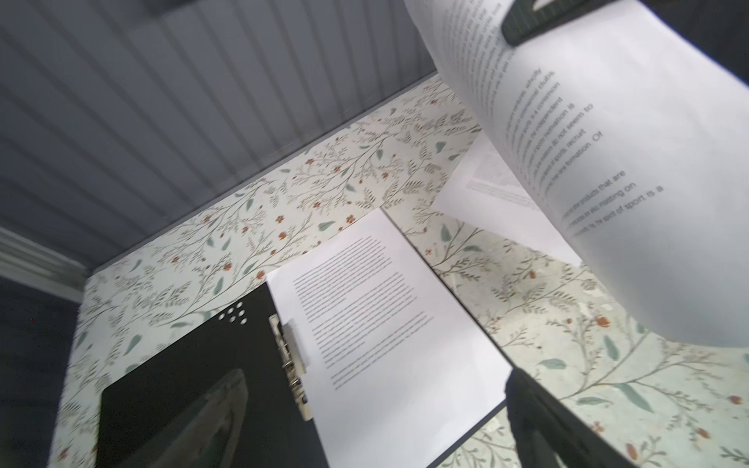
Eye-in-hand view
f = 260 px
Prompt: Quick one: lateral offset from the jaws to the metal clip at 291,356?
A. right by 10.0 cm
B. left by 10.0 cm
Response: B

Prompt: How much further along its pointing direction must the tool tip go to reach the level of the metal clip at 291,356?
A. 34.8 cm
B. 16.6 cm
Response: B

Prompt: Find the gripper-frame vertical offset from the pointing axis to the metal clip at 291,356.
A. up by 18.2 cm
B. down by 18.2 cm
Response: B

